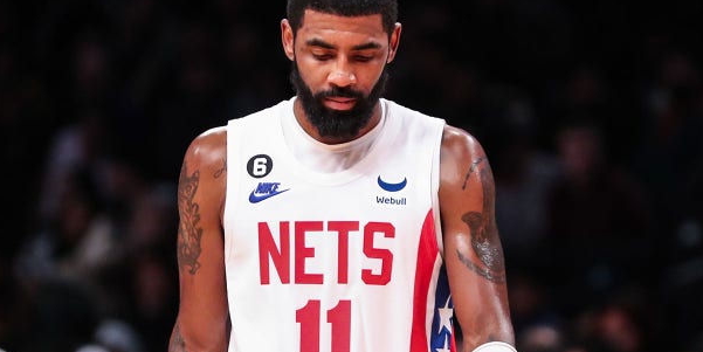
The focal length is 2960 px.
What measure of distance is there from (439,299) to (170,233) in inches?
364

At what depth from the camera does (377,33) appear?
320 inches

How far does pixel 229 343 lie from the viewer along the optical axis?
8555 mm

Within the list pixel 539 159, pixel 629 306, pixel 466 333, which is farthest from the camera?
pixel 539 159

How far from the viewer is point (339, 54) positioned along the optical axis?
8.06 metres

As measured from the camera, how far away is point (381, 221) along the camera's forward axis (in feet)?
27.3

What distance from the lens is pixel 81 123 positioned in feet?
64.6

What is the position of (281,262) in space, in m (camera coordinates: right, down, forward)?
(-0.20, 0.24, 8.37)

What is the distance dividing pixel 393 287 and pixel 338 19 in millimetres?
791

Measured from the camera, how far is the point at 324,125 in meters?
8.43

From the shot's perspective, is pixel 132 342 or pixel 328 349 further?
pixel 132 342

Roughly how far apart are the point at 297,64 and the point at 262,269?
1.94 feet

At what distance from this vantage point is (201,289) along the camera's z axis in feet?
28.1

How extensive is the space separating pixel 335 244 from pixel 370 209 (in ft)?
0.48

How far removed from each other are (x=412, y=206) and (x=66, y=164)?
11.4 meters

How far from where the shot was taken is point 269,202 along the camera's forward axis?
333 inches

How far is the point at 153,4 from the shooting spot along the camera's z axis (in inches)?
805

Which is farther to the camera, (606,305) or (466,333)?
(606,305)

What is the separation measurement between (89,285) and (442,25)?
347 centimetres

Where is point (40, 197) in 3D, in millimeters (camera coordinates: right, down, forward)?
(-2114, 143, 20093)

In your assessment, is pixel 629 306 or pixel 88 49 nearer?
pixel 629 306

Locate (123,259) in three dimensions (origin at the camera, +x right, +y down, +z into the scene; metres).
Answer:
(-1.37, 0.50, 17.72)

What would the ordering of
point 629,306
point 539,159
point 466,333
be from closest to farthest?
1. point 466,333
2. point 629,306
3. point 539,159
